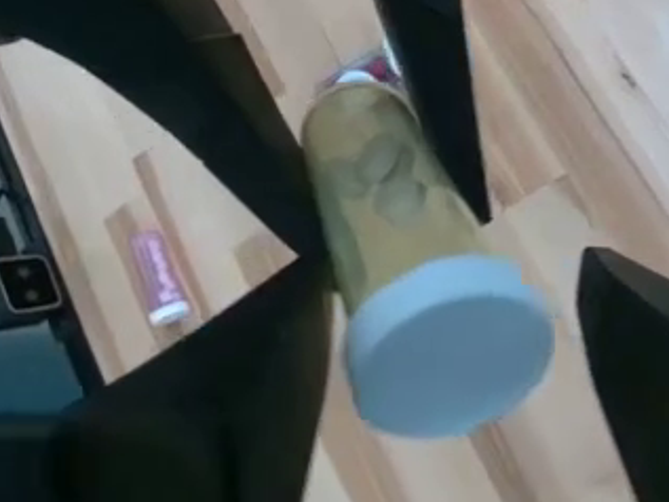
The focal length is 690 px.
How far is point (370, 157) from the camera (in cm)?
11.4
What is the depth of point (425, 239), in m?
0.095
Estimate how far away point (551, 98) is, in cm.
41.2
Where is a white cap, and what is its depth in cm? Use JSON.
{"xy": [450, 338], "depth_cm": 8.8}
